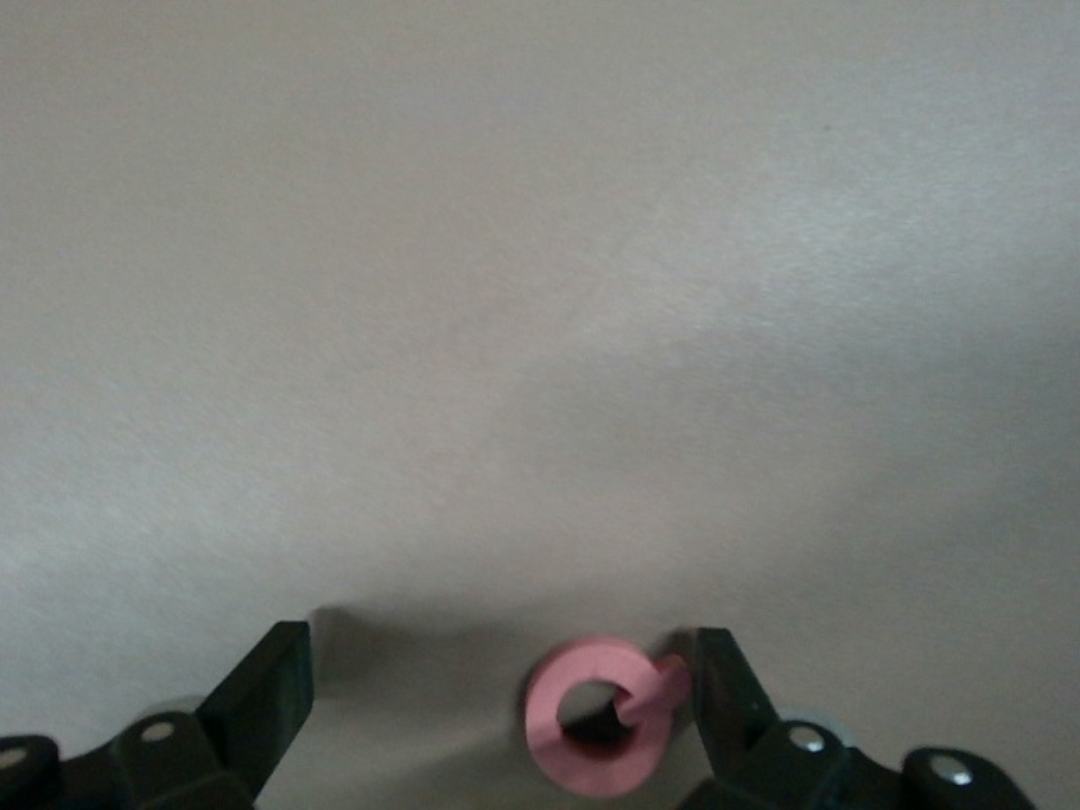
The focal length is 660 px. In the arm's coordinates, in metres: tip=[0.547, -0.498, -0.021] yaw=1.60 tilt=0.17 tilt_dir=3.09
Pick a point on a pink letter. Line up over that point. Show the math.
Pink letter: at (594, 736)
Where the gripper would land: (504, 659)
Gap right in the image ~ 0.022 m
Gap up in the image ~ -0.014 m
Image right, in the arm's axes = (cos(yaw), sin(yaw)) = (cos(1.60), sin(1.60)) = (-0.029, 1.000)
Image up, in the arm's axes = (-sin(yaw), cos(yaw)) = (-1.000, -0.029)
Move = gap right * image right + gap up * image up = 0.022 * (-0.029, 1.000) + (-0.014) * (-1.000, -0.029) = (0.013, 0.022) m
New position = tip + move = (0.547, -0.498) + (0.013, 0.022) = (0.560, -0.476) m
Length of the move = sqrt(0.013**2 + 0.022**2) = 0.026 m
Lined up to begin with (within 0.02 m)? 0.026 >= 0.02, so no
